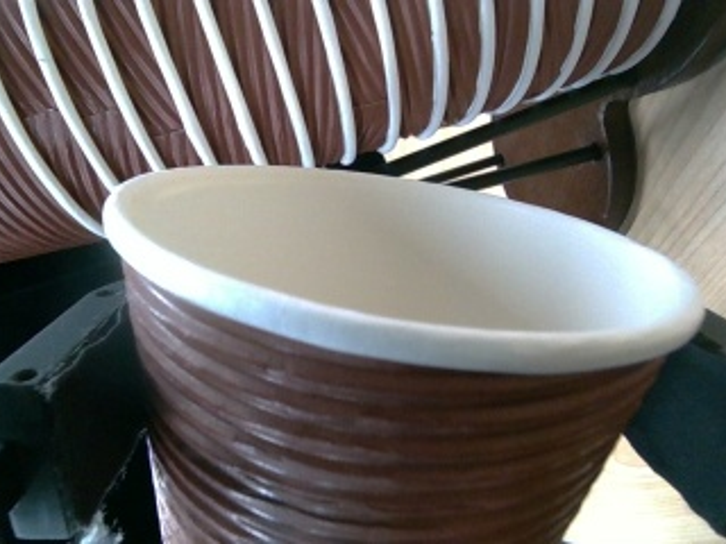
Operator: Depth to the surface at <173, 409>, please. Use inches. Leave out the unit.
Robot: 2.4
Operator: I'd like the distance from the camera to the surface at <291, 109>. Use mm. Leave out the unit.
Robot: 133
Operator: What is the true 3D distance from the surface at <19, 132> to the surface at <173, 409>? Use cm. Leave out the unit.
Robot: 9.8
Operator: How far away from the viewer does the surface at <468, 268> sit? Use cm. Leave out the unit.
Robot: 11.0
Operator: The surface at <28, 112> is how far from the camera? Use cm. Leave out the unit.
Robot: 11.8
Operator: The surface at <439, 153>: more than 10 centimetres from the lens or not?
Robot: Yes
